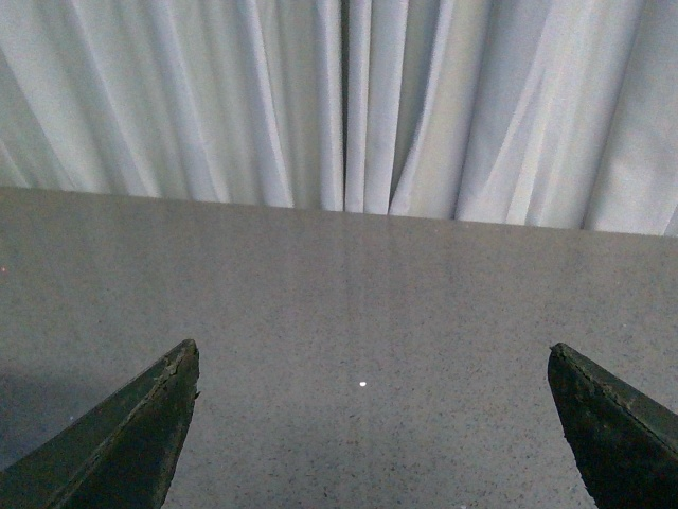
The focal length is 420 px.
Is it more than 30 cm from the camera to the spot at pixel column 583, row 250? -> yes
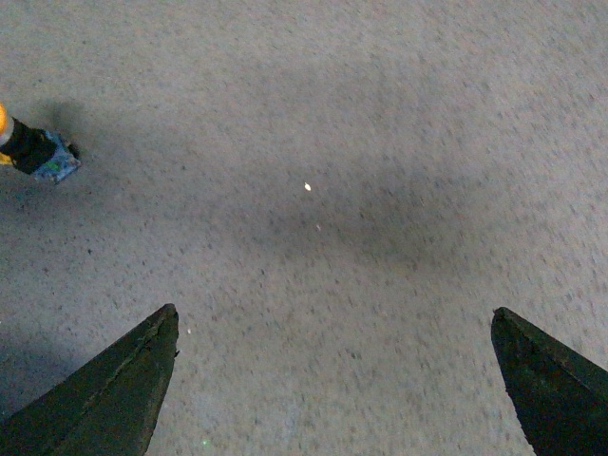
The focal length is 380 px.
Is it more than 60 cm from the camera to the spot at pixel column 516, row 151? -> no
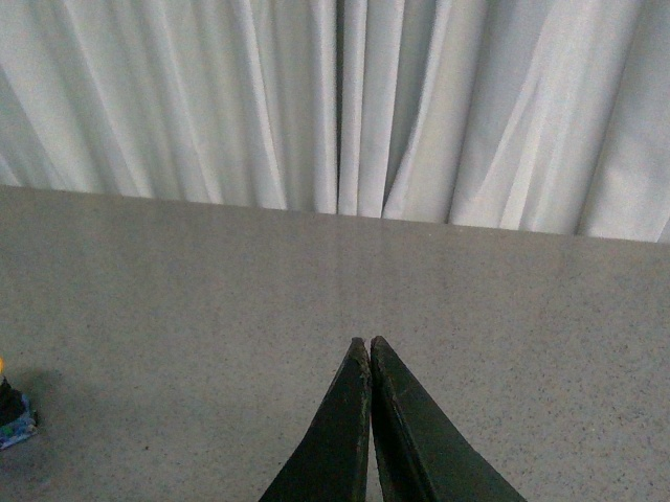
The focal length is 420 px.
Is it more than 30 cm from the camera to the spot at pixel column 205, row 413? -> yes
